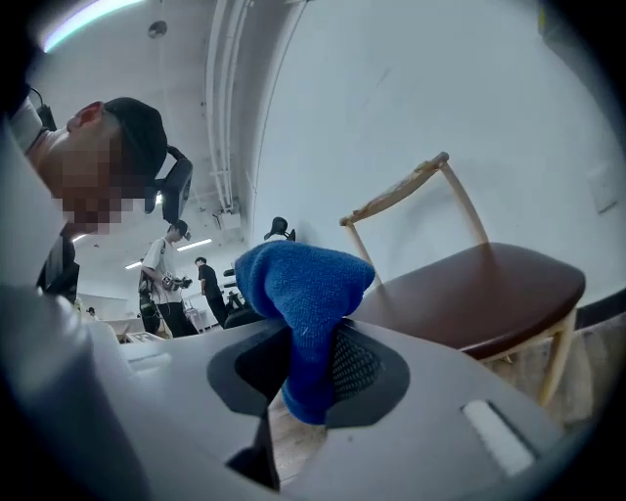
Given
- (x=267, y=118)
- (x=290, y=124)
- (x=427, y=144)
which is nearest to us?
(x=427, y=144)

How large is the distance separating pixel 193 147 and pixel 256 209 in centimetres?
185.1

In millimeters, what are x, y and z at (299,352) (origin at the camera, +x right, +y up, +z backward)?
(-8, -64, -79)

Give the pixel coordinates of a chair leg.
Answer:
(558, 362)

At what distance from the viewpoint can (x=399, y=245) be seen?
1.883 feet

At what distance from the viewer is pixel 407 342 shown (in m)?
0.06

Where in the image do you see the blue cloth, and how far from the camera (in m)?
(298, 280), 0.085 m

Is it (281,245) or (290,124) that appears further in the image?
(290,124)

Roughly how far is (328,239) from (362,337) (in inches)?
37.42

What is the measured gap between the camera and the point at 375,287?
476mm

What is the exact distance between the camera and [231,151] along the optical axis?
8.030 ft

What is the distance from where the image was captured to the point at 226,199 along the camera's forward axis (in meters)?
2.98

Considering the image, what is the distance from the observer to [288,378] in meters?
0.08

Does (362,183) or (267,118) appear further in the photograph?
(267,118)

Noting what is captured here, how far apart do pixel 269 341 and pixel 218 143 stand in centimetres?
268.0

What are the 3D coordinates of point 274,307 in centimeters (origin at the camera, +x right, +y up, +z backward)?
(-2.6, -4.0, -9.3)

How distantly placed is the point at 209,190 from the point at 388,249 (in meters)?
4.14

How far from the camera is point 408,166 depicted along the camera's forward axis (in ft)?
1.45

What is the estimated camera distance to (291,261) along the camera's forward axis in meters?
0.09
